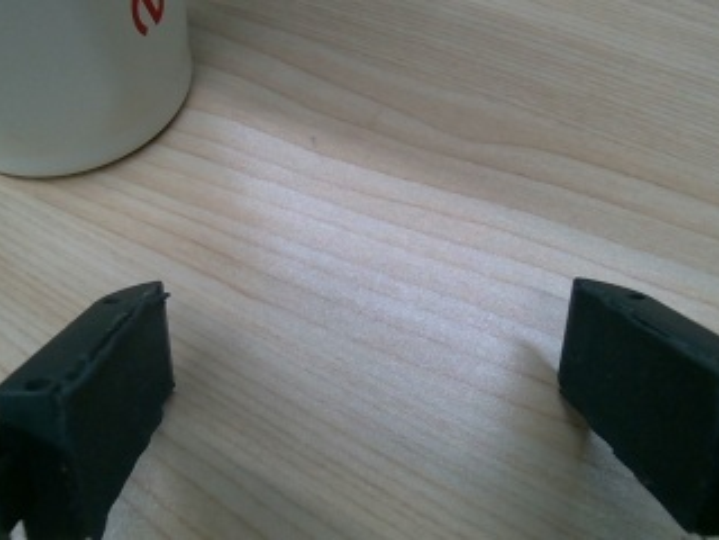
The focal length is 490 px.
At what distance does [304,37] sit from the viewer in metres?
0.148

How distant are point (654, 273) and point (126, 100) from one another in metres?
0.125

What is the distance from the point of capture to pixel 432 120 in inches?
5.25

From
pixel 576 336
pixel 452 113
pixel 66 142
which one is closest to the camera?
pixel 576 336

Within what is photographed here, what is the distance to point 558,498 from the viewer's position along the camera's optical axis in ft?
0.292

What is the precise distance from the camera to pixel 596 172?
128mm

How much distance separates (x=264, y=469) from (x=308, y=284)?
38mm

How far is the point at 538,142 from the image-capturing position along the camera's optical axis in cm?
13.2

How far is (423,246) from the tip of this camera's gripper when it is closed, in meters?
0.018

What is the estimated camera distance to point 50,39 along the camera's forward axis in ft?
0.283

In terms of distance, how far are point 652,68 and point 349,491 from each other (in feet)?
0.481

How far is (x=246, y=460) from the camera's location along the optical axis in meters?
0.088

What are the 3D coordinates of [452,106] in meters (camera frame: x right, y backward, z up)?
(0.025, -0.136, 0.045)

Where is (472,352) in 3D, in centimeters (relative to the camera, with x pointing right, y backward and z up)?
(2.3, -10.1, -1.7)

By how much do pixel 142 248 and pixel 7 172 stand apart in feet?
0.132

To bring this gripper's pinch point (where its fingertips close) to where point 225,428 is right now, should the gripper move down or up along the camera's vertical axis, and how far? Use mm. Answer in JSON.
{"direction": "down", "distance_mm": 23}

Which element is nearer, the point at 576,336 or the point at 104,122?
the point at 576,336

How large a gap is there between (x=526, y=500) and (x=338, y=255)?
6.0 cm

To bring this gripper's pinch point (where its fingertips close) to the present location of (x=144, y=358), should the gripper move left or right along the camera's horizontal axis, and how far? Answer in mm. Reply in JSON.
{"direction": "left", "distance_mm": 32}

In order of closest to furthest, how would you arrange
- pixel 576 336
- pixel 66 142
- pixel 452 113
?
pixel 576 336 < pixel 66 142 < pixel 452 113

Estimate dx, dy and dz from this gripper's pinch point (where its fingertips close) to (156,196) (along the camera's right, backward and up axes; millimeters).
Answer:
(-50, -2, 24)

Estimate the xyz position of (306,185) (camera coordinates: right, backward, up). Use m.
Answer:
(-0.013, -0.119, 0.021)

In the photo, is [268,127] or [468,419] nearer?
[468,419]

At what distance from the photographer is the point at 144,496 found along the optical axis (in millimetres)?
83

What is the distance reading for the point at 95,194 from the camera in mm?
114

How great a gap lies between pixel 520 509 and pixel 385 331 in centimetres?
4.0
